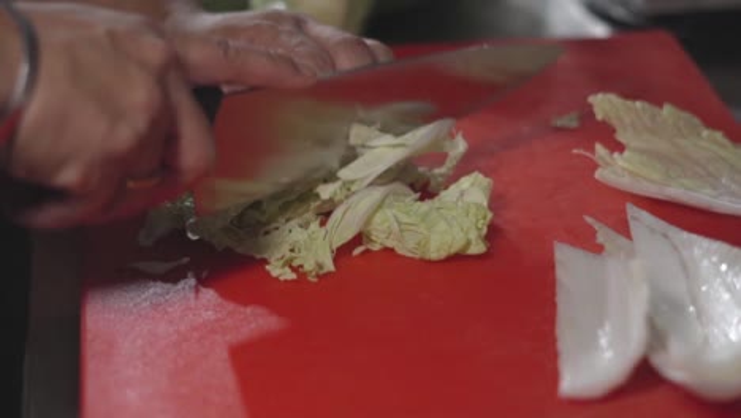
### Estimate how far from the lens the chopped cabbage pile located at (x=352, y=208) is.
Approximately 31.6 inches.

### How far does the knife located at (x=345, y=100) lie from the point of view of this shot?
Approximately 31.6 inches.

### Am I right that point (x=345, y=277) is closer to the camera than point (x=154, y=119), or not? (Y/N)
N.

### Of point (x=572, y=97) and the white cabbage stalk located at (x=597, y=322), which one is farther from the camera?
Point (x=572, y=97).

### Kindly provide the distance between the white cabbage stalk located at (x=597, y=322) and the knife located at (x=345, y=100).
Approximately 6.8 inches.

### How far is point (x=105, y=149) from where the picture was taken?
Approximately 26.0 inches.

